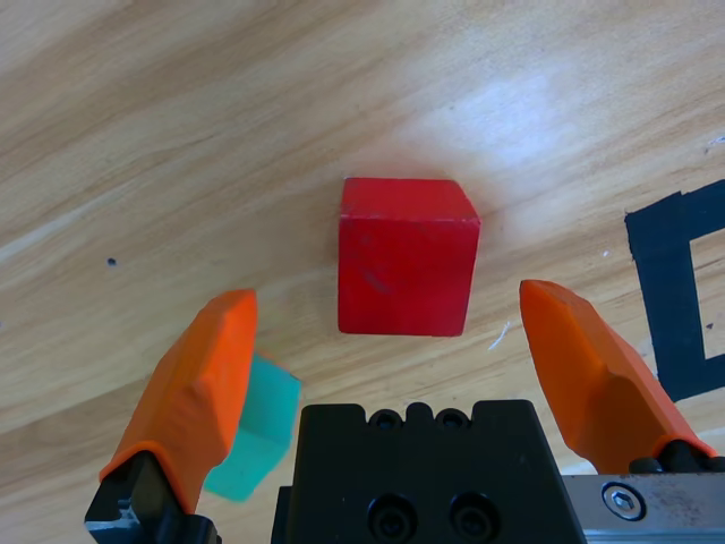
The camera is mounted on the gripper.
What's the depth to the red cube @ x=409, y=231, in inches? Around 5.0 inches.
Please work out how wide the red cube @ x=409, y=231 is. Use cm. Around 4.0 centimeters.
